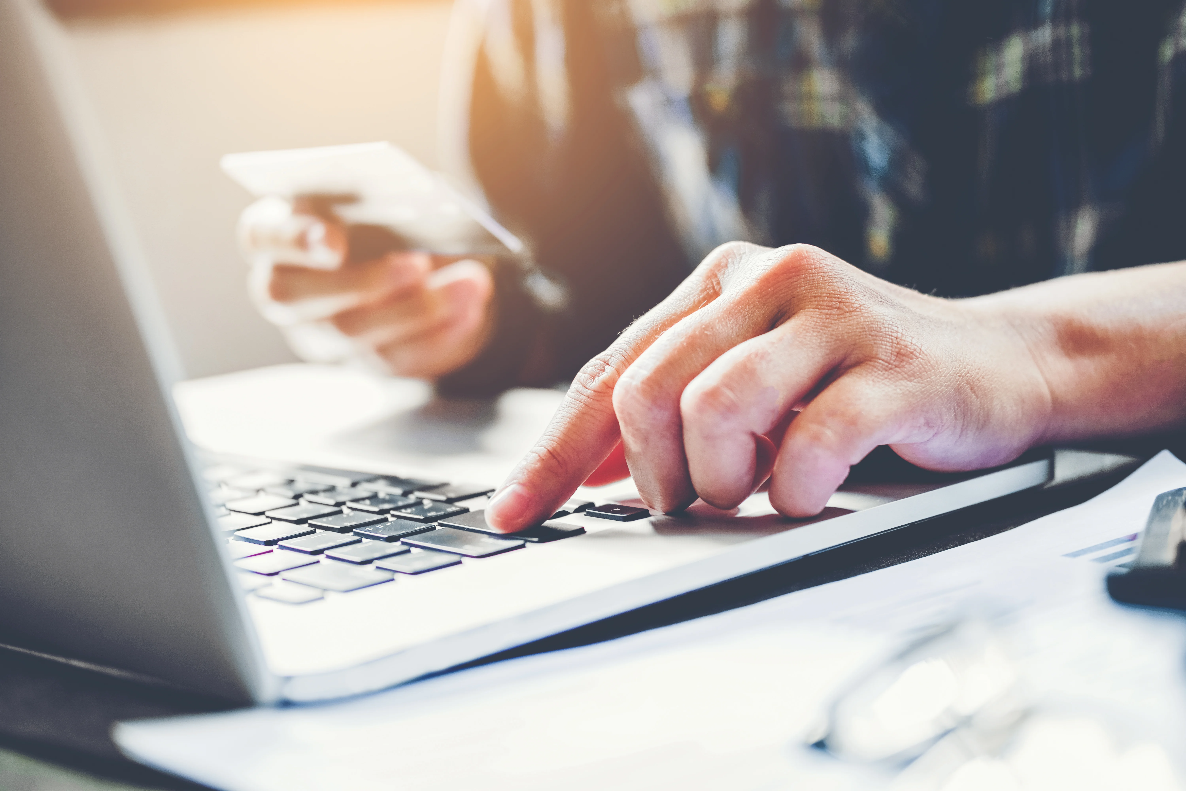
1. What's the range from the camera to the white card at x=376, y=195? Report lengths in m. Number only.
0.314
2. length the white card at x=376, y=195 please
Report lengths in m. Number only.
0.080
